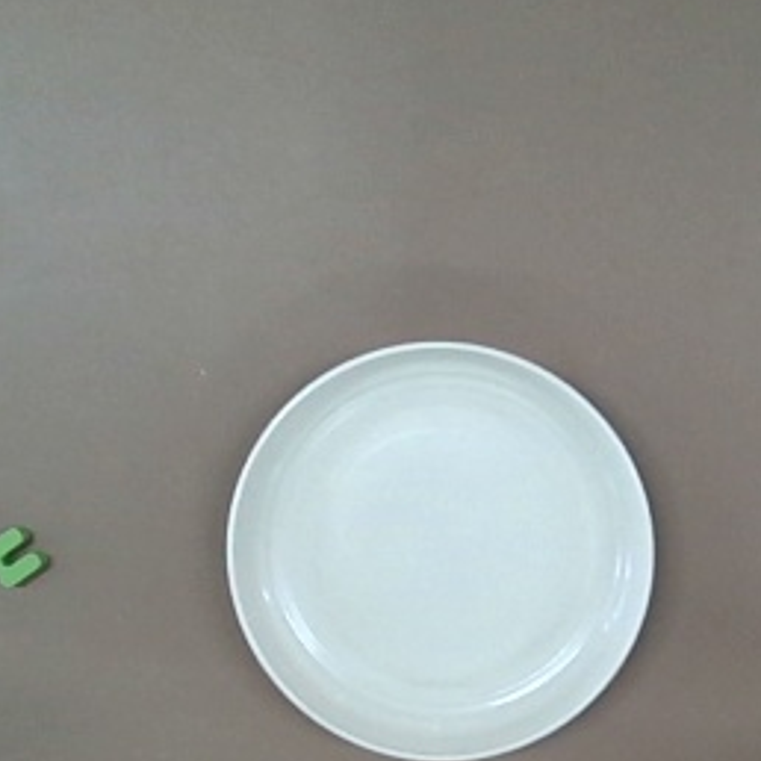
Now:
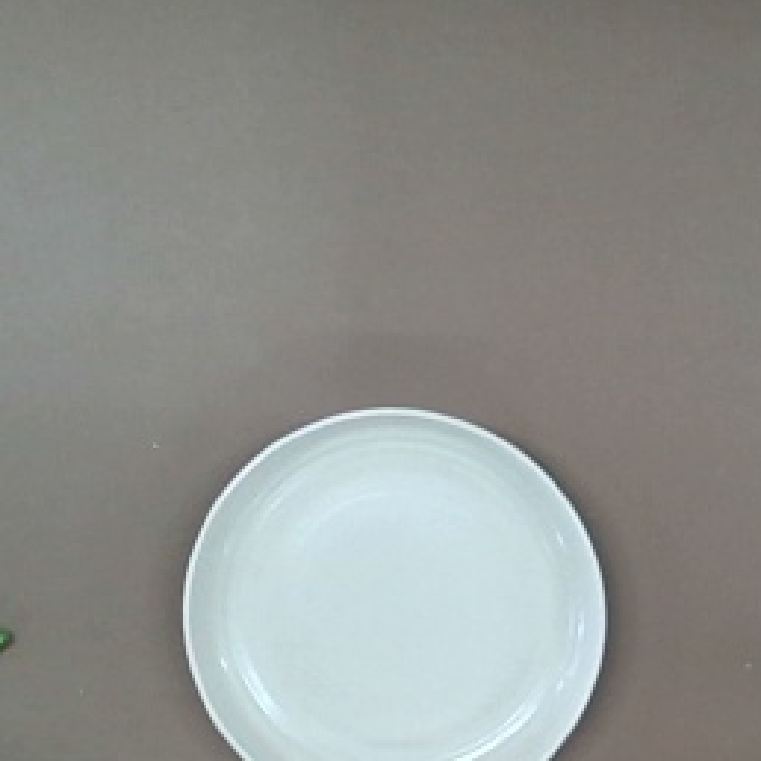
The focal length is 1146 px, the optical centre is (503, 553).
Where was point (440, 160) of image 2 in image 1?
[505, 89]
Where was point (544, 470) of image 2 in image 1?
[596, 412]
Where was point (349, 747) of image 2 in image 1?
[388, 684]
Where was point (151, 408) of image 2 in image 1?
[200, 333]
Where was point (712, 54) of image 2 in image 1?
out of view
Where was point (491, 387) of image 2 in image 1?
[546, 325]
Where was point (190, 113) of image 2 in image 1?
[250, 29]
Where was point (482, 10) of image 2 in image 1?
out of view
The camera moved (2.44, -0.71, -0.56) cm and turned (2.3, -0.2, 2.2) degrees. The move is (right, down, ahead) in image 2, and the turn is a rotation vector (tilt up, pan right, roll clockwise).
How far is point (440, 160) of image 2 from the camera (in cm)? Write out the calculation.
Match in image 1: (505, 89)
Lens distortion: small
With the camera's turn undone = (505, 89) rotated by (-2.3, 0.2, -2.2) degrees = (492, 142)
Parallax in x = 492 - 440 = 52 px
Pixels from centre = 492 - 503 = -11 px
Depth = (focal length × move right - pixels from centre × move ahead) / parallax = (1146 × 2.44 - (-11) × (-0.56)) / 52 = (2796.24 - 6.16) / 52 = 2790.08 / 52 = 53.7 cm
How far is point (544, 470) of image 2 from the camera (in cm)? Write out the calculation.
Match in image 1: (596, 412)
Lens distortion: small
With the camera's turn undone = (596, 412) rotated by (-2.3, 0.2, -2.2) degrees = (595, 455)
Parallax in x = 595 - 544 = 51 px
Pixels from centre = 595 - 503 = 92 px
Depth = (focal length × move right - pixels from centre × move ahead) / parallax = (1146 × 2.44 - 92 × (-0.56)) / 51 = (2796.24 - (-51.52)) / 51 = 2847.76 / 51 = 55.8 cm
